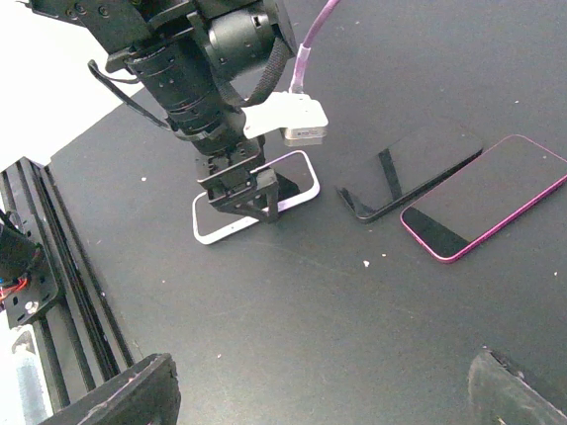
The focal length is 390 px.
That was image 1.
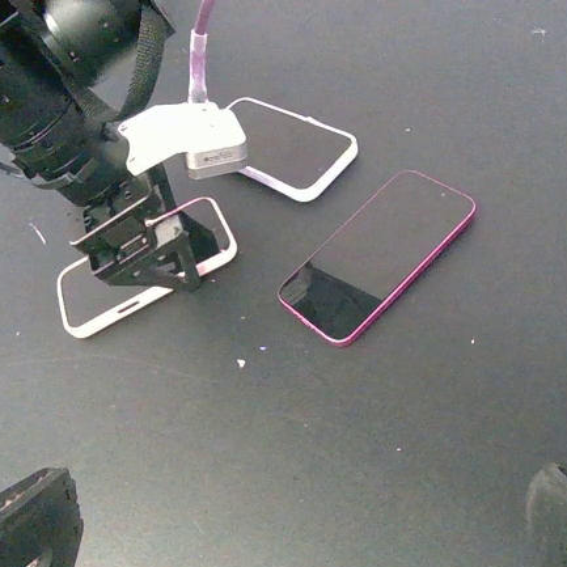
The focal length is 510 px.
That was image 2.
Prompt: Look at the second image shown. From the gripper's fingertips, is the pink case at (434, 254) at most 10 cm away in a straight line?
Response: no

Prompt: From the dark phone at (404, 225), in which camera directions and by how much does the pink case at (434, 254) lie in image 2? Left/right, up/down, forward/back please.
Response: right by 1.5 cm, down by 2.3 cm, back by 2.0 cm

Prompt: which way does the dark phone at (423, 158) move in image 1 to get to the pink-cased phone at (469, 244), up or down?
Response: down

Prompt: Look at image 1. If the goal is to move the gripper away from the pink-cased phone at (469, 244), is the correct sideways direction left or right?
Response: left

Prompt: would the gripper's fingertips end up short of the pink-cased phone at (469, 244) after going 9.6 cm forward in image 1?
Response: yes

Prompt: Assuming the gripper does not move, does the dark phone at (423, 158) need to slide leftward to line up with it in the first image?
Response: yes

